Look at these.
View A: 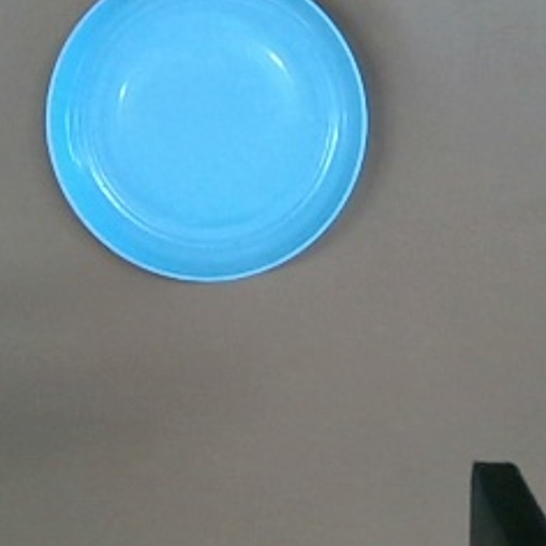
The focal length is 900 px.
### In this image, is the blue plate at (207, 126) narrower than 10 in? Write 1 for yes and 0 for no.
1

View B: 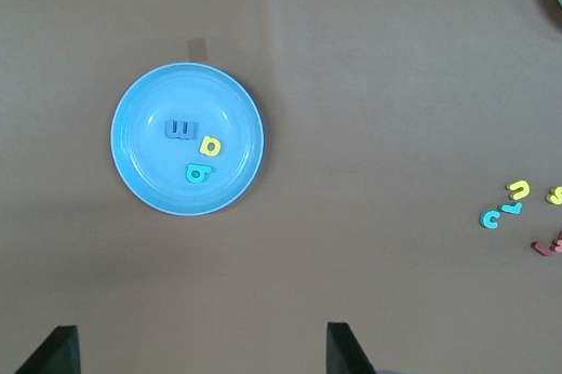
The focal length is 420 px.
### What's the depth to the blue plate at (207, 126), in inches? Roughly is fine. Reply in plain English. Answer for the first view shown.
Close to 22 in.

